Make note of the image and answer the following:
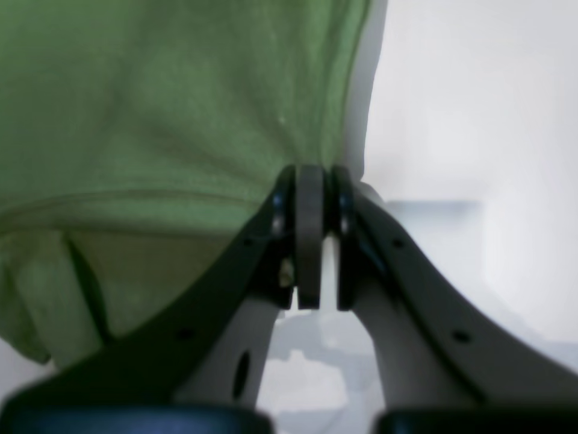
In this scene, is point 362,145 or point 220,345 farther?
point 362,145

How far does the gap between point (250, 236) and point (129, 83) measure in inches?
4.15

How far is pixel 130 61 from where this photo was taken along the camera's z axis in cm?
14.8

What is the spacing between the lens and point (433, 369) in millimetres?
54

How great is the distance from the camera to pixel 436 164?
0.450 ft

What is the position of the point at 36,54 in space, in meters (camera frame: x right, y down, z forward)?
(-0.113, -0.073, 0.159)

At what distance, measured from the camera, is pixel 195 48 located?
5.53 inches

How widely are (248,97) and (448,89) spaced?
3.23 inches

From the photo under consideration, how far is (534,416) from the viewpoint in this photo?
34 millimetres

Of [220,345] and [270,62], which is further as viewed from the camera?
[270,62]

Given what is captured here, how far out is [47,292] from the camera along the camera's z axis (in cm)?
18.3

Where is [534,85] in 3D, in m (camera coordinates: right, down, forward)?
(0.098, -0.052, 0.122)

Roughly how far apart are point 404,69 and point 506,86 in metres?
0.041

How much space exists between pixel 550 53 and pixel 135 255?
0.203 meters

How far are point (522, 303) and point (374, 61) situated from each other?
0.416ft

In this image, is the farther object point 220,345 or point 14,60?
point 14,60

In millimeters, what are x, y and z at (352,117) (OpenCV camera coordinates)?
(28, -42, 139)

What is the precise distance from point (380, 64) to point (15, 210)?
18.9 centimetres

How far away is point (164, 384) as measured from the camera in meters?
0.048

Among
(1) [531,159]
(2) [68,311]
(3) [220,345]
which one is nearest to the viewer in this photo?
(3) [220,345]

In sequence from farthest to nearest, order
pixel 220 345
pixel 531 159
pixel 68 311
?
pixel 68 311, pixel 531 159, pixel 220 345

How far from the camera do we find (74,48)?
0.504 feet

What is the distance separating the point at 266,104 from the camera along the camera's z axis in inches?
5.38
